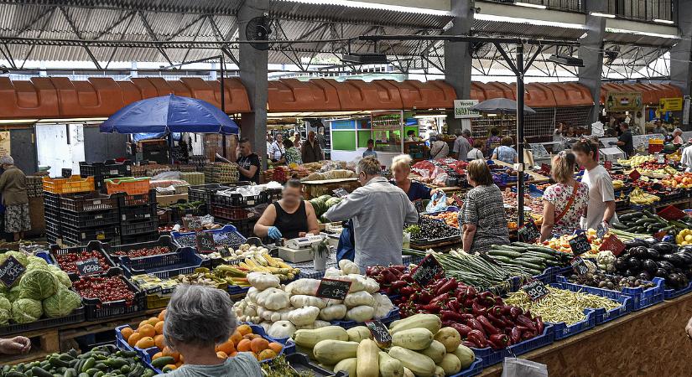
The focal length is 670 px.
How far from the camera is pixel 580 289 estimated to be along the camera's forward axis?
5031 mm

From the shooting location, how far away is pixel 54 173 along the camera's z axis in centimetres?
1911

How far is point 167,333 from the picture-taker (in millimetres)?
2209

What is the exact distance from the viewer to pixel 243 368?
2.32 metres

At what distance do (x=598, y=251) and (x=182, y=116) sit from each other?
587cm

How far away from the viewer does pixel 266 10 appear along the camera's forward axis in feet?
49.6

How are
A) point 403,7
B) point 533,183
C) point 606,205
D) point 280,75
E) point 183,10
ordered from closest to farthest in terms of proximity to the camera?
point 606,205
point 533,183
point 183,10
point 403,7
point 280,75

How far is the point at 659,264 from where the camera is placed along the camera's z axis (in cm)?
538

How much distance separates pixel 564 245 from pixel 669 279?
109 centimetres

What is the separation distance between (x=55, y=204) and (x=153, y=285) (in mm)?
3643

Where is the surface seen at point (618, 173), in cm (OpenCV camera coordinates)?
(496, -27, 1213)

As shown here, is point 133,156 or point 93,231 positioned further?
point 133,156

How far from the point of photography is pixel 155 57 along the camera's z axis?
16297 mm

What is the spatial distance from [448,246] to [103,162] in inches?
185

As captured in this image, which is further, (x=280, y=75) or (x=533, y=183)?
(x=280, y=75)

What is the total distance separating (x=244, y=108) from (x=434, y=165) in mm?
4816

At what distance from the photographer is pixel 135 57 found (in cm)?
1582

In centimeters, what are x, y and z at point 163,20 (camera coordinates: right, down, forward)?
(-409, -378, 1496)

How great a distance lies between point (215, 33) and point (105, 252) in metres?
10.6

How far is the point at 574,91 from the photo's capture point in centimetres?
2242

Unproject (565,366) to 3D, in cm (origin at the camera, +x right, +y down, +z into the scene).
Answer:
(140, 113, 423)

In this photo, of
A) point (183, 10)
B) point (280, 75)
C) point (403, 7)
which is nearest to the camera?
point (183, 10)

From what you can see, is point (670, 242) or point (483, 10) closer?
point (670, 242)
